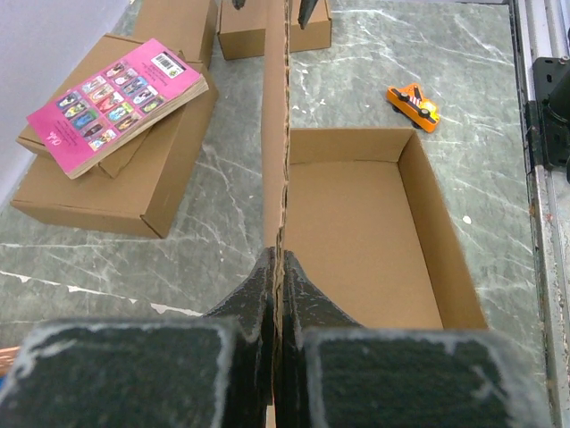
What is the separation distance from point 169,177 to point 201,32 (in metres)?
0.287

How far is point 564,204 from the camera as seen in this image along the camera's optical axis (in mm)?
424

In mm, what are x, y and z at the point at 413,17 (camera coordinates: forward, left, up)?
(602, -222, 341)

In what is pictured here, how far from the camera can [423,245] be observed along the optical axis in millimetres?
409

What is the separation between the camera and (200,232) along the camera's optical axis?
453 millimetres

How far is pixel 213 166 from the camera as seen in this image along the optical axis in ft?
1.635

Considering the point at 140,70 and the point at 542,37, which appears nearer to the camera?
the point at 140,70

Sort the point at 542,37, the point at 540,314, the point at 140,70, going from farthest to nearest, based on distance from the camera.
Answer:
1. the point at 542,37
2. the point at 140,70
3. the point at 540,314

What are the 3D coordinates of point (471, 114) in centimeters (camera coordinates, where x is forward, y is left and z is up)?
(49.7, -26.6, 14.2)

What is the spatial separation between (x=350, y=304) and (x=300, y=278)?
28.9 centimetres

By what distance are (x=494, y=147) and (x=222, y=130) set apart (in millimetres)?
384

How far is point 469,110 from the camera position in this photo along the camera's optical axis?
501 mm

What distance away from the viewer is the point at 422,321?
37.3cm

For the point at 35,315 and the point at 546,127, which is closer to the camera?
the point at 35,315

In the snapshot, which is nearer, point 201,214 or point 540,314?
point 540,314

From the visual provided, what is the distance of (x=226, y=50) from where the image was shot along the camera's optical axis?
1.897ft

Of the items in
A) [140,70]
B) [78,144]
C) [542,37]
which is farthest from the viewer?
[542,37]

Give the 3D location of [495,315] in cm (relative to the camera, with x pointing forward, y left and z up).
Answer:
(37.5, -22.8, -11.0)

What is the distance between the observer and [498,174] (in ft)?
1.478

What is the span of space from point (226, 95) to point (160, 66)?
125 mm

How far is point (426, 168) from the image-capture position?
1.316 feet

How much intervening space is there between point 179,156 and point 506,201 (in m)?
0.421

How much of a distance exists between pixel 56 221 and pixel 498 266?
557 millimetres
